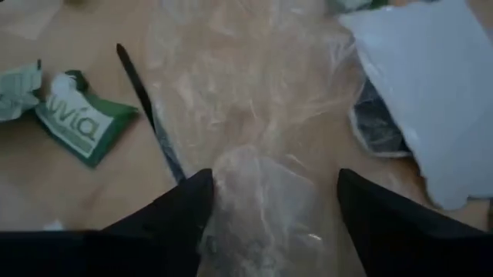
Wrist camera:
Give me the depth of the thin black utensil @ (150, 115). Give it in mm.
From the lens, the thin black utensil @ (150, 115) is about 112 millimeters away.
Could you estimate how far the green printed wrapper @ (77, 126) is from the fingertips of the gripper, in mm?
The green printed wrapper @ (77, 126) sits 85 millimeters from the gripper's fingertips.
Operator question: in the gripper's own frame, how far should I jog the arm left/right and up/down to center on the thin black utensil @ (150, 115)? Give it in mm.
The alignment correction needed for the thin black utensil @ (150, 115) in the tool frame is 54 millimeters left and 26 millimeters up.
